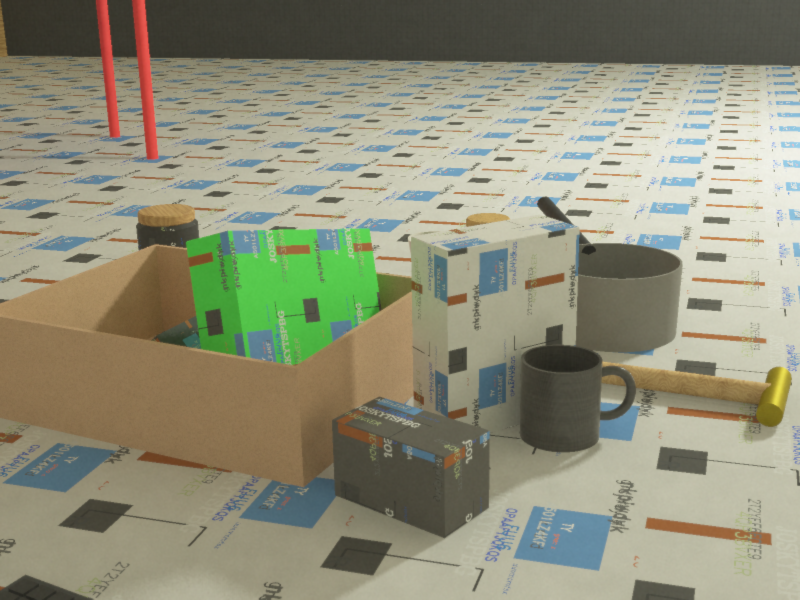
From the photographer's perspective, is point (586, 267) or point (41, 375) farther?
point (586, 267)

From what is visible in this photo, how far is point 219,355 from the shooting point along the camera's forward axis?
1.02 m

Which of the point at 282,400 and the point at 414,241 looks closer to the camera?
the point at 282,400

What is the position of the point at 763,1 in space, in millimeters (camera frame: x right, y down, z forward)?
(1434, -1177, 4269)

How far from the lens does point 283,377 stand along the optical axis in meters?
0.99

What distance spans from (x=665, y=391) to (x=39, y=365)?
67.9 centimetres

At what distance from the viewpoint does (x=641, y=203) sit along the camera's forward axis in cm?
209.7

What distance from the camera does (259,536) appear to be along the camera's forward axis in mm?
936

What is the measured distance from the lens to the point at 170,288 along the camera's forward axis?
141.1 centimetres

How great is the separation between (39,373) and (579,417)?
0.56 meters

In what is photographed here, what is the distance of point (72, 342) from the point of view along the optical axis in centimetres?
110.1

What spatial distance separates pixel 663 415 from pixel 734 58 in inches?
139.87

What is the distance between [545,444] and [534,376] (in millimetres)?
71

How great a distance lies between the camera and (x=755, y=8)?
14.059 ft

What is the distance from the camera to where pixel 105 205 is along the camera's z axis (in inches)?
85.30

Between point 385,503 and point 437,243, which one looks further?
point 437,243

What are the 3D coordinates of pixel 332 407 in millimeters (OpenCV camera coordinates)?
(-66, 104, 1051)
